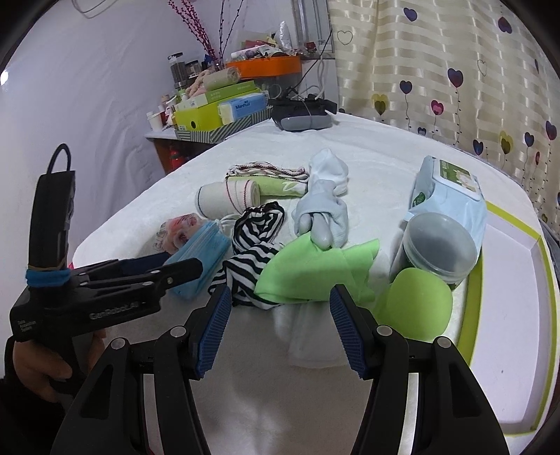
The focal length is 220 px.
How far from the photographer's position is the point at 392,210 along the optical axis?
9.72 inches

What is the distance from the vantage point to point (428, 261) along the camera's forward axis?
125mm

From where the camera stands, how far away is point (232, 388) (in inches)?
5.18

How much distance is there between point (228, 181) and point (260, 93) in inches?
19.86

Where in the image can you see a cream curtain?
(437, 69)

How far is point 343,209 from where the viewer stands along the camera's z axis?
19.3cm

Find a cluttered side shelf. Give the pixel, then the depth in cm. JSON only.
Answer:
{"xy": [210, 116], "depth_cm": 53.7}

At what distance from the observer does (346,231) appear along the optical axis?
7.83 inches

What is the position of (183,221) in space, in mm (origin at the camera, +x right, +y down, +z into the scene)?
(-110, -15, 232)

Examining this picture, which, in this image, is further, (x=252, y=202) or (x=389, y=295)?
(x=252, y=202)

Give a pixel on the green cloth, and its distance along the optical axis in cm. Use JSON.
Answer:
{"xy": [308, 273], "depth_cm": 15.3}

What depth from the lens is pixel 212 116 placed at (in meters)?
0.543

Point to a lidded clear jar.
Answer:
(441, 245)

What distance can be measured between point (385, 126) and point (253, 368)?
0.578 metres

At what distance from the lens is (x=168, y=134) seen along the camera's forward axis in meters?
0.735

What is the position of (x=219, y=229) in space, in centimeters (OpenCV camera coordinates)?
(-6.5, -0.6, 23.4)

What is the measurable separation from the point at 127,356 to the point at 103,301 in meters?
0.056

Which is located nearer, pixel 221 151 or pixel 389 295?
pixel 389 295

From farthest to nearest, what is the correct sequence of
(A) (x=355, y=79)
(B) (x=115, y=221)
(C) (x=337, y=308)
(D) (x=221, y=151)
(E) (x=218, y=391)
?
(A) (x=355, y=79)
(D) (x=221, y=151)
(B) (x=115, y=221)
(E) (x=218, y=391)
(C) (x=337, y=308)

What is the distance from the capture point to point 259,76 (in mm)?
644
